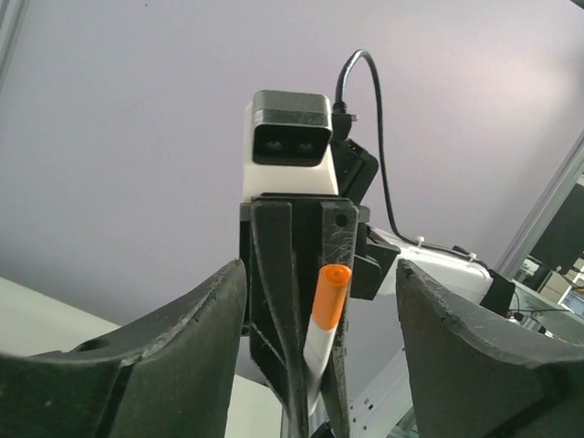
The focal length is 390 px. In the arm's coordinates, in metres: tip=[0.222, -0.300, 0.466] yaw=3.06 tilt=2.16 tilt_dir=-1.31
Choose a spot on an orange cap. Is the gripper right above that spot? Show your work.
Orange cap: pixel (335, 274)
Where the gripper would land: (317, 273)
Error right in the picture ~ 0.008 m
Error up in the picture ~ 0.004 m
Picture right, in the arm's axes = (cos(yaw), sin(yaw)) = (cos(3.06), sin(3.06)) = (-0.997, 0.082)
Picture up, in the arm's axes = (-sin(yaw), cos(yaw)) = (-0.082, -0.997)
Move = error right * picture right + error up * picture up = 0.008 * (-0.997, 0.082) + 0.004 * (-0.082, -0.997) = (-0.008, -0.003) m
New position = tip + move = (0.222, -0.300) + (-0.008, -0.003) = (0.214, -0.303) m
Distance to move = sqrt((-0.008)**2 + (-0.003)**2) = 0.009 m
Lined up (within 0.02 m)? 0.009 < 0.02, so yes
